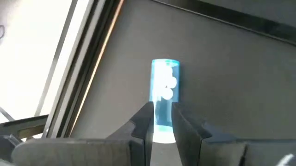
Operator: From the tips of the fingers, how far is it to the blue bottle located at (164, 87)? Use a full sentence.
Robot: The blue bottle located at (164, 87) is located 1.8 centimeters from the end effector's fingertips.
